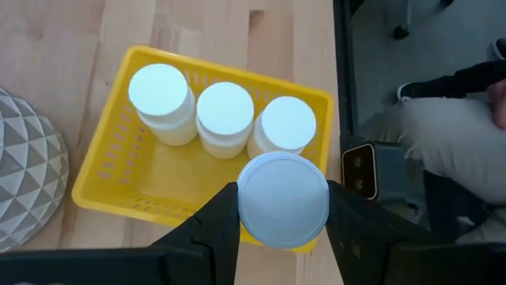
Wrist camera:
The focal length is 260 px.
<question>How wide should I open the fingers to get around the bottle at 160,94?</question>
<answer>37 millimeters</answer>
